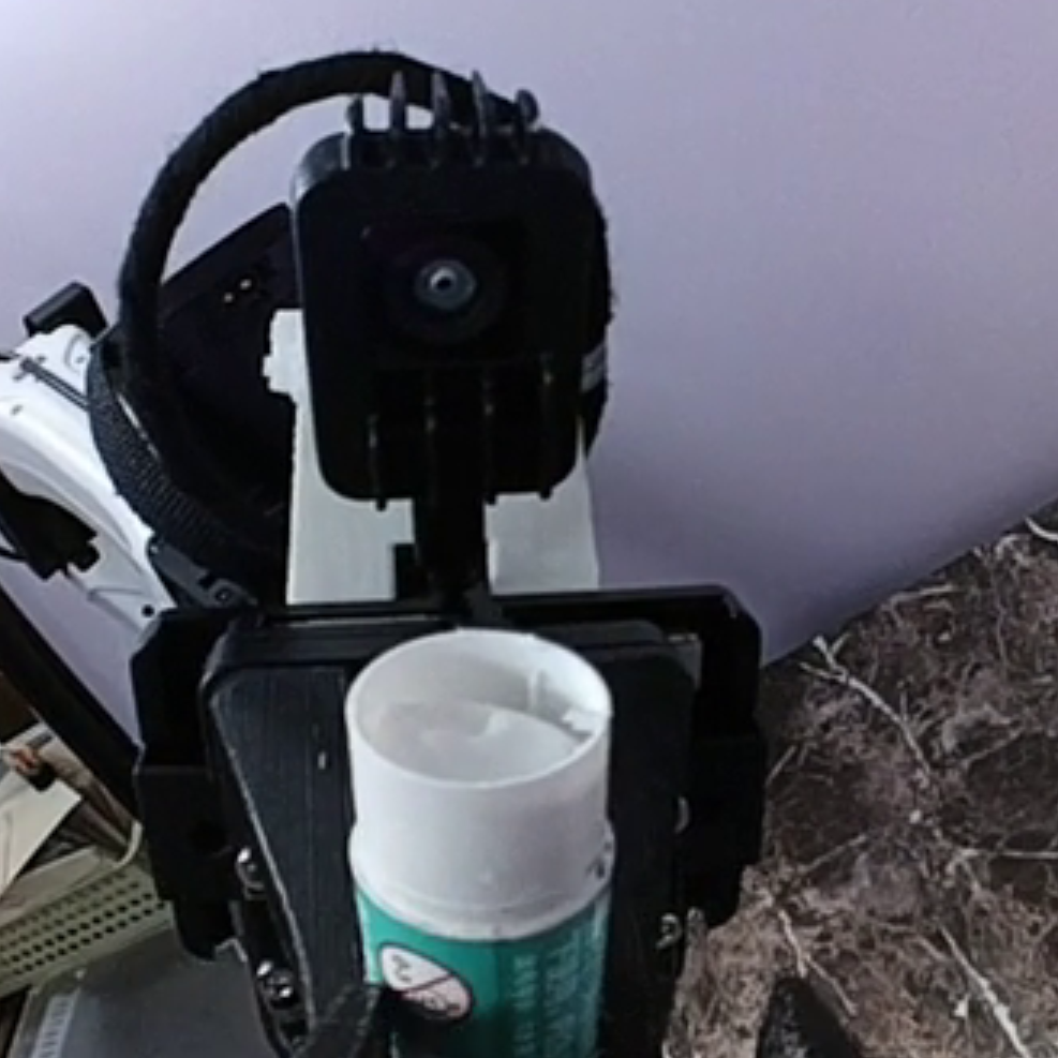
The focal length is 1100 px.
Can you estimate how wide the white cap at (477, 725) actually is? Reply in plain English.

2.0cm or so.

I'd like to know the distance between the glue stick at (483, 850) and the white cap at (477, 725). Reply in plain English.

Close to 1.0cm.

